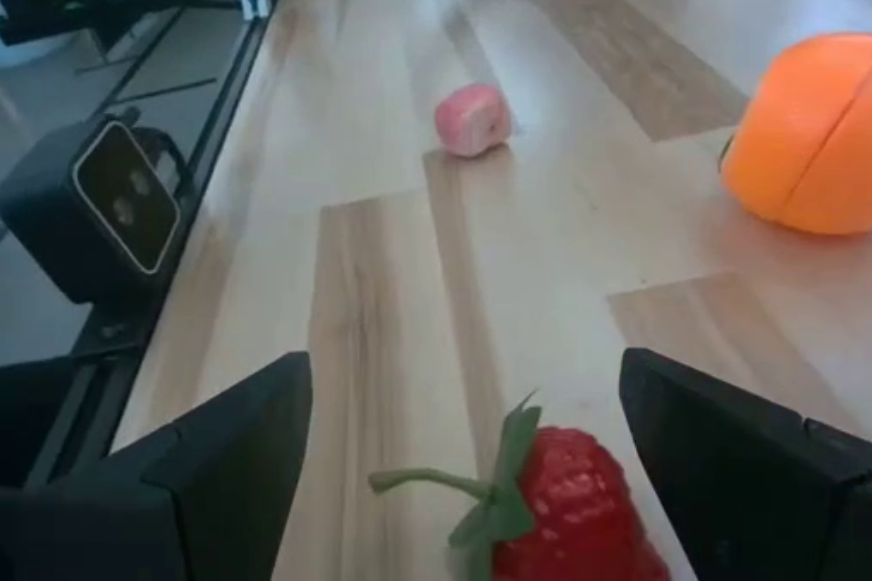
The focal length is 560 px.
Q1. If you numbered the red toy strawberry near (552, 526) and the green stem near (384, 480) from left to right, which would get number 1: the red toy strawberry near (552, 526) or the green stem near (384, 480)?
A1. The green stem.

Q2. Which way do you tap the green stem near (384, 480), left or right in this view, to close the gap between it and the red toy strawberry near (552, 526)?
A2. Right.

